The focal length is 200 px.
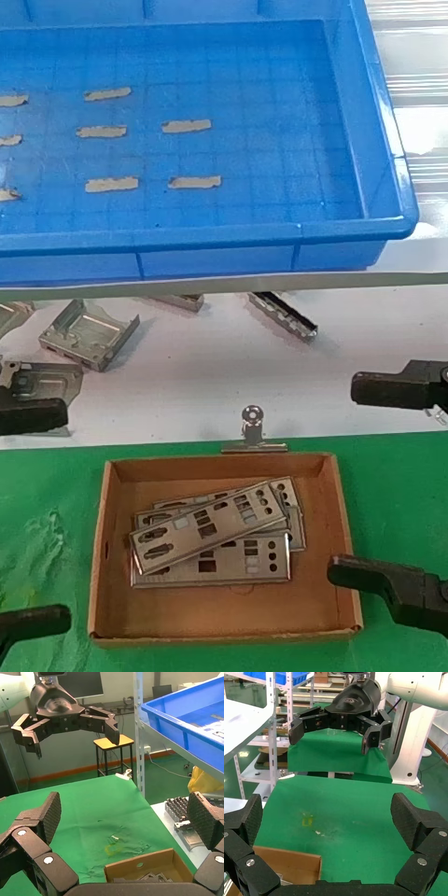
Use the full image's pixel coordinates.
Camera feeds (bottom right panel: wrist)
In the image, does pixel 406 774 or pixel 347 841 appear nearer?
pixel 347 841

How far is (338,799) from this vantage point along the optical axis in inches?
30.48

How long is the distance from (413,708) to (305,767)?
1027mm

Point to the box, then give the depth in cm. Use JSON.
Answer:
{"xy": [291, 865], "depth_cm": 50.2}

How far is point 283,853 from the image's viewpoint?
1.603 ft

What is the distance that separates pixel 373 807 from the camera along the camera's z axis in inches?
29.78

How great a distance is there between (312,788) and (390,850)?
376 mm

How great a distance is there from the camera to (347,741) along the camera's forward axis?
1.308 meters

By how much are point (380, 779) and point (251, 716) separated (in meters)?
0.945

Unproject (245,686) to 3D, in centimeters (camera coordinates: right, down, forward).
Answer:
(-228.1, -247.5, 490.1)

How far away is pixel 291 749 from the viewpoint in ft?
4.328

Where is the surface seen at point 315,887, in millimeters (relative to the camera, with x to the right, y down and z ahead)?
(-7, 37, 72)

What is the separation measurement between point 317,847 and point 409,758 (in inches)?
63.32

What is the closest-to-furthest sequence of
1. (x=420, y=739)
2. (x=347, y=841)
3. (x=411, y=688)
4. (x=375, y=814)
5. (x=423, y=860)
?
(x=423, y=860), (x=411, y=688), (x=347, y=841), (x=375, y=814), (x=420, y=739)

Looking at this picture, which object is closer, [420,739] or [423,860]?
[423,860]

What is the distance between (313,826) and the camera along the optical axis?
0.638m

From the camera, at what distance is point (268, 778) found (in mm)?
1681

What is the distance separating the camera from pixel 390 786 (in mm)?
888
